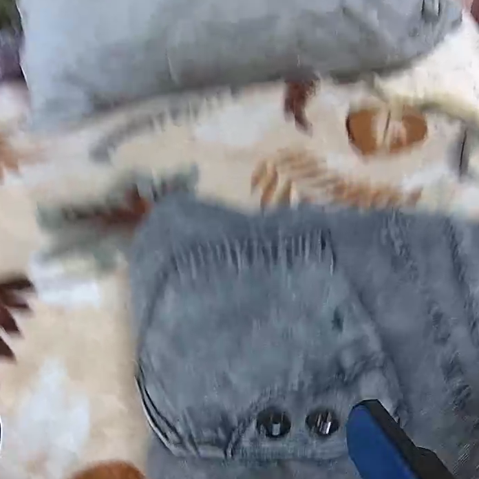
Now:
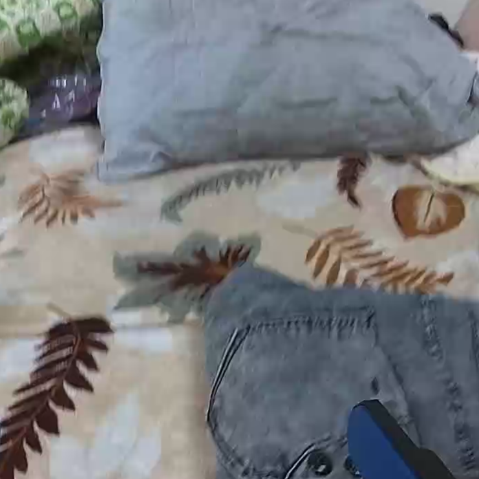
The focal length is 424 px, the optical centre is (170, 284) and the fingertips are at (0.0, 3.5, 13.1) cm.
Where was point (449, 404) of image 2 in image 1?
[433, 336]
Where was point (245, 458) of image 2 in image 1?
[178, 424]
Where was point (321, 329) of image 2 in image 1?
[265, 258]
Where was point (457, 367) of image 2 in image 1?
[438, 292]
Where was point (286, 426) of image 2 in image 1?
[227, 379]
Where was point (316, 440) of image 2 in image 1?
[266, 392]
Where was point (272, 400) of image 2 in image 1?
[207, 348]
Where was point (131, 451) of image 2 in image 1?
[57, 424]
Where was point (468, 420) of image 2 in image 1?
[457, 355]
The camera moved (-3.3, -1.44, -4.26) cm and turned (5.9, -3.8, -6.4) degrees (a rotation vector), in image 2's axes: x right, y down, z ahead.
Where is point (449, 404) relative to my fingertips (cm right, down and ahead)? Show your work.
Match in image 1: (433, 336)
Lens distortion: too large to triangulate
Estimated depth ≈ 21.2 cm
Right of the camera ≈ 17.2 cm
Down from the camera ≈ 7.4 cm
Offset = (right, down, depth) - fingertips = (17.2, 7.4, 21.2) - (0.0, 3.5, 13.1) = (17.2, 3.9, 8.1) cm
Between the fingers? no
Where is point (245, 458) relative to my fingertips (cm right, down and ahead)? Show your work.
Match in image 1: (178, 424)
Lens distortion: too large to triangulate
Estimated depth ≈ 21.0 cm
Right of the camera ≈ 4.0 cm
Down from the camera ≈ 9.3 cm
Offset = (right, down, depth) - fingertips = (4.0, 9.3, 21.0) - (0.0, 3.5, 13.1) = (4.0, 5.8, 7.9) cm
Between the fingers? no
